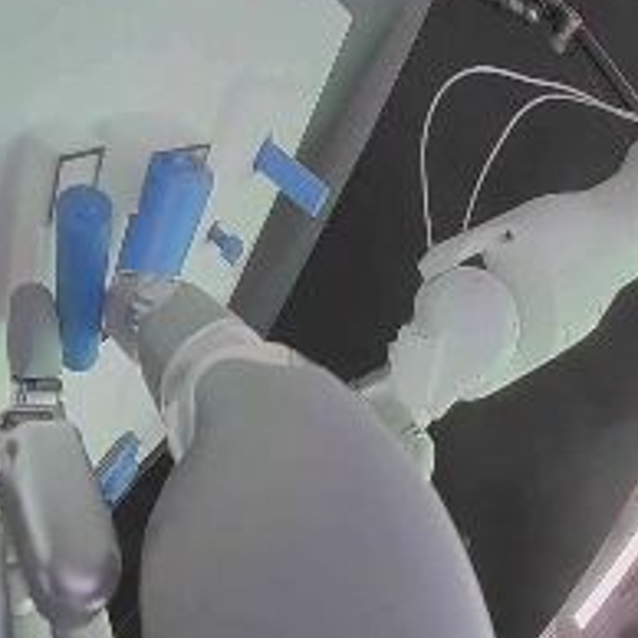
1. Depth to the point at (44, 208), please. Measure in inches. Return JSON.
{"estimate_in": 4.5}
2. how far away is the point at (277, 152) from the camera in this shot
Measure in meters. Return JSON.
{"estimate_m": 0.251}
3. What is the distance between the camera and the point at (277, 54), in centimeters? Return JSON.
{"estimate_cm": 22.7}
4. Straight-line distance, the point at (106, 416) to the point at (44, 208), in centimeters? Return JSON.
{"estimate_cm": 17.1}
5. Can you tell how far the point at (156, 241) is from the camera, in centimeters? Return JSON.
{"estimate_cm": 14.4}
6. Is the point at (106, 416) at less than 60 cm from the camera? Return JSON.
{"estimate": true}
